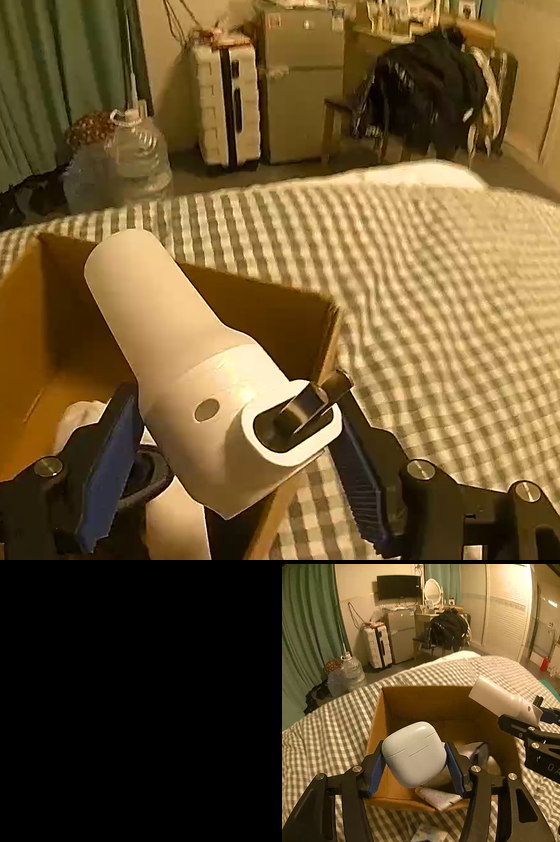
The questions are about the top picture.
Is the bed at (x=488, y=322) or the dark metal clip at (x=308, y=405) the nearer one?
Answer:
The dark metal clip.
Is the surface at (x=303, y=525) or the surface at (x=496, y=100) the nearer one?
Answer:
The surface at (x=303, y=525).
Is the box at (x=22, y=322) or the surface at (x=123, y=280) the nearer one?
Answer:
The surface at (x=123, y=280).
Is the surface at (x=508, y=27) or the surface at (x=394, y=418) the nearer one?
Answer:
The surface at (x=394, y=418).
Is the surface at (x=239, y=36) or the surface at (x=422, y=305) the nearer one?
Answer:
The surface at (x=422, y=305).
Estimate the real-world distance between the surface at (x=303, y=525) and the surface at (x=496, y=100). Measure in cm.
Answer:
151.2 cm.
